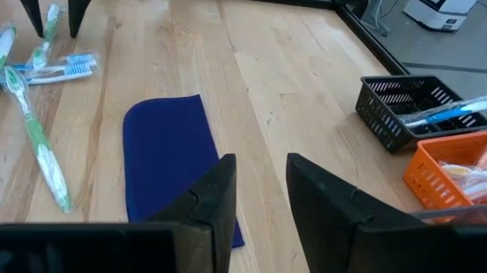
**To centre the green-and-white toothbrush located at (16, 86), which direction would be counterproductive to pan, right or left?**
right

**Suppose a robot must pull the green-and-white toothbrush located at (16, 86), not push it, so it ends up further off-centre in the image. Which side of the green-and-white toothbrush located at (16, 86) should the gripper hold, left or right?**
left

